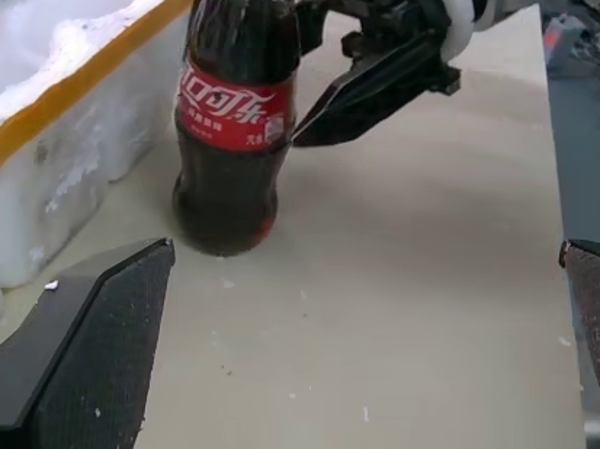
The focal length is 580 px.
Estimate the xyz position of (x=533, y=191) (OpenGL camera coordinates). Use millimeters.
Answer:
(160, 23, -386)

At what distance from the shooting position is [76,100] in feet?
0.806

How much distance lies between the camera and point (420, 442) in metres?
0.257

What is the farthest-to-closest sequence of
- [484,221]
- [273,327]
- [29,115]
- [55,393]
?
1. [484,221]
2. [273,327]
3. [29,115]
4. [55,393]

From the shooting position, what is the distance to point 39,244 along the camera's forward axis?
269mm

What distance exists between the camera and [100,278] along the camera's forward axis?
0.078m

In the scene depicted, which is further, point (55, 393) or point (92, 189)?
point (92, 189)

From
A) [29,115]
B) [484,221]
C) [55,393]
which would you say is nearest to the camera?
[55,393]

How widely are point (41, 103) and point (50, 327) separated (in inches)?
7.13

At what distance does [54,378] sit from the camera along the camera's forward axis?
0.062 meters

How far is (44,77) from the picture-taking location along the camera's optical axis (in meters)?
0.231

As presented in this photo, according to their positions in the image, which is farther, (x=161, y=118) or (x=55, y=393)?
(x=161, y=118)

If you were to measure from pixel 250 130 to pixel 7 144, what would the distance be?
9.4 cm

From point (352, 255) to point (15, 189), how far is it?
0.171m

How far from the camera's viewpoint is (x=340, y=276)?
31.0cm

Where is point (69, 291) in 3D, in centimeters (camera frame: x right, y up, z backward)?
(-3.0, -0.9, -7.5)

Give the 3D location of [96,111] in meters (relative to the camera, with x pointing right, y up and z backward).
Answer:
(-0.094, 0.052, -0.266)

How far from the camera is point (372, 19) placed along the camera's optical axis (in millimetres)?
275

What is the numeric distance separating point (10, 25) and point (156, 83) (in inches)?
2.99

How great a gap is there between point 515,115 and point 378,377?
271 millimetres

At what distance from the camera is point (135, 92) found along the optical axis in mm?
297

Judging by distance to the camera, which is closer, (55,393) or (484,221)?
(55,393)

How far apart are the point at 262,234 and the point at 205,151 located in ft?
0.225
